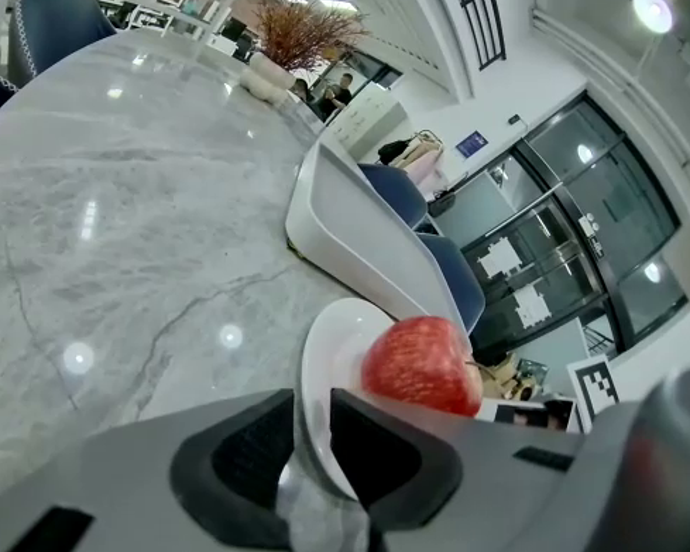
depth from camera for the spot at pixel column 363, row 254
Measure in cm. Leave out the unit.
27.1
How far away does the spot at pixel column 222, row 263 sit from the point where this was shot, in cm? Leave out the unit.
11.7
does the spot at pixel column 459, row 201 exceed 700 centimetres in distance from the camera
No
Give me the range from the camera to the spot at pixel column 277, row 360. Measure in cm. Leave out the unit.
11.4
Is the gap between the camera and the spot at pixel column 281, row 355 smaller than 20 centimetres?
Yes
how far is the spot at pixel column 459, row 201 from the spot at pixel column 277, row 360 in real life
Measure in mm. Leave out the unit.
3883
